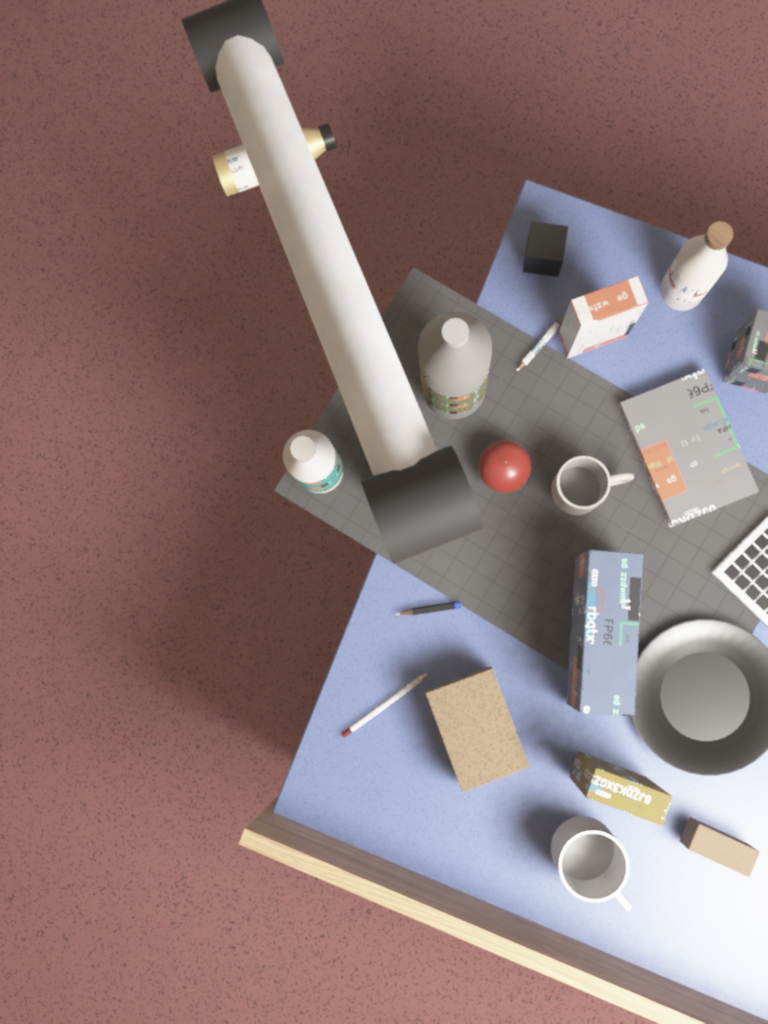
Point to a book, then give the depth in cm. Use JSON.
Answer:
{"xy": [688, 447], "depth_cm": 158.2}

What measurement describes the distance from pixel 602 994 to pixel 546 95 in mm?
1642

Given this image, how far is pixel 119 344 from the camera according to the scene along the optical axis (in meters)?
2.29

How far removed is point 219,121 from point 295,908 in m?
1.51

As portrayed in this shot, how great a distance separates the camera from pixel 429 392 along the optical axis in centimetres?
151.1

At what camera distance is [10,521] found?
7.421 ft

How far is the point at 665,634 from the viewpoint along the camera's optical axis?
5.130 ft

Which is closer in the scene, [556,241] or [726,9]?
[556,241]

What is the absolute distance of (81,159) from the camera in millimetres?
2326

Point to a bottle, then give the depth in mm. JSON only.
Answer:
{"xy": [696, 268], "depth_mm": 1471}

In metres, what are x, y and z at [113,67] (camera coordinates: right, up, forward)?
(-0.536, 0.881, 2.341)

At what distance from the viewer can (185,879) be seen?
2178 mm

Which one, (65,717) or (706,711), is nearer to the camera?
(706,711)

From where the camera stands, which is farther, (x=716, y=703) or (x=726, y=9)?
(x=726, y=9)

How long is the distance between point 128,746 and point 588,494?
107.3 centimetres

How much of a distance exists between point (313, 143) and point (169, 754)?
1.26m

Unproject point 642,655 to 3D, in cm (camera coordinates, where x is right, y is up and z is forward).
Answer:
(34.2, -19.0, 156.2)

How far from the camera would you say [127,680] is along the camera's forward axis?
87.40 inches

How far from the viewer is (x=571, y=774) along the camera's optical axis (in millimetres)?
1560
